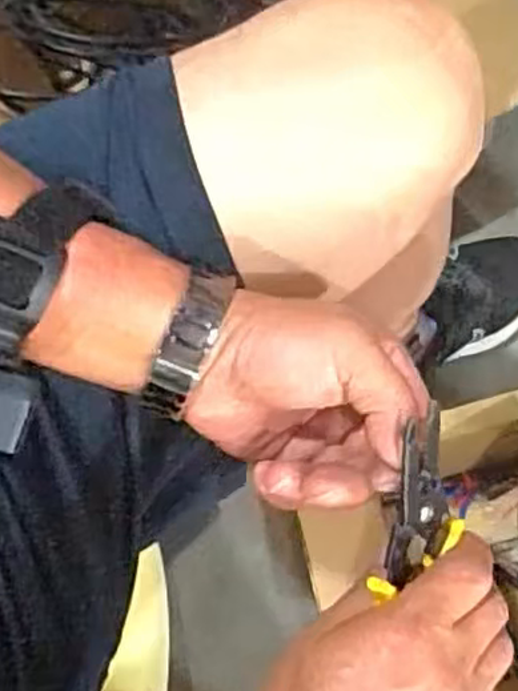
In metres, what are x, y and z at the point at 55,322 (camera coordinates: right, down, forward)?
(-0.076, -0.008, 0.348)

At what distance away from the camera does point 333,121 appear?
374mm

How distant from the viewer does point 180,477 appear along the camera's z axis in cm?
50.4

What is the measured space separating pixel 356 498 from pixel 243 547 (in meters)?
0.454

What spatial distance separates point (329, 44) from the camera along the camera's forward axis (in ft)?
1.239

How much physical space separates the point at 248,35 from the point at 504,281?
0.460 metres

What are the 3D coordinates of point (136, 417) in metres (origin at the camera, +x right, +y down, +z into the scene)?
(-0.062, 0.039, 0.466)

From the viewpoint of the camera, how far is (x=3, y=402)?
0.341 m

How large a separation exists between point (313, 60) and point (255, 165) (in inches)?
2.03

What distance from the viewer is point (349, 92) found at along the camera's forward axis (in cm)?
37.1

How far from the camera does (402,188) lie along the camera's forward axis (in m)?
0.389

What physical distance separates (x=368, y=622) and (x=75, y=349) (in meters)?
0.161

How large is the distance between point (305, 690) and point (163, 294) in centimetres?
16.6

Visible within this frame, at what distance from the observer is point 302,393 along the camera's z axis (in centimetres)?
35.4

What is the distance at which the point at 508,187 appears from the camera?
0.861 m

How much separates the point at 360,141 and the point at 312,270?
0.216ft

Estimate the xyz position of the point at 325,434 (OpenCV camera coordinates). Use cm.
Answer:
(3.1, 4.1, 38.6)

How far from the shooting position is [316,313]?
0.359m
